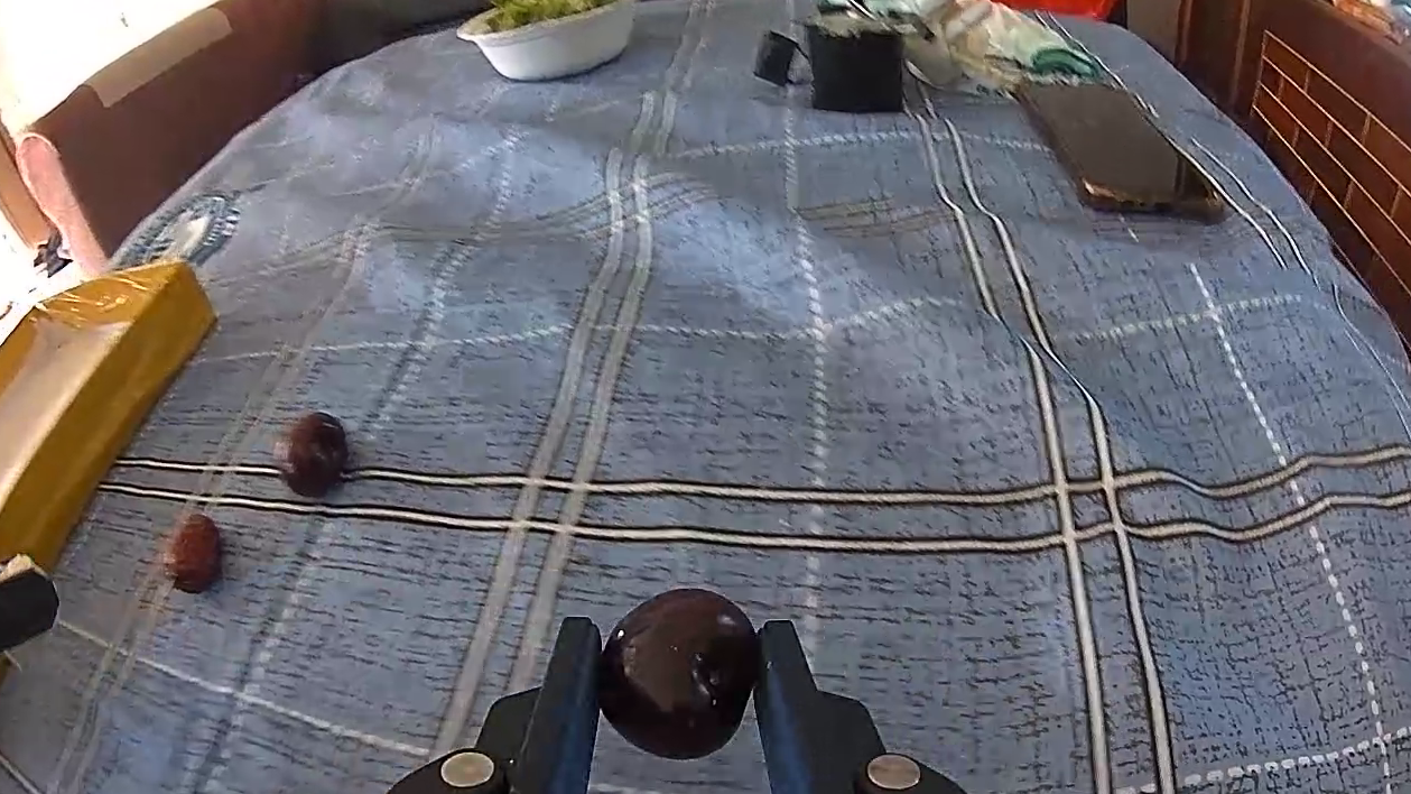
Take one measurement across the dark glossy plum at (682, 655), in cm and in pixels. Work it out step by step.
Real size ≈ 2.9 cm
Endpoints: (650, 753), (704, 590)
Size in the image = √((704 − 650)² + (753 − 590)²) = 172 px
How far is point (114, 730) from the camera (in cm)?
16.5
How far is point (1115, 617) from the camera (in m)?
0.142
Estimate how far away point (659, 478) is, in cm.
20.3
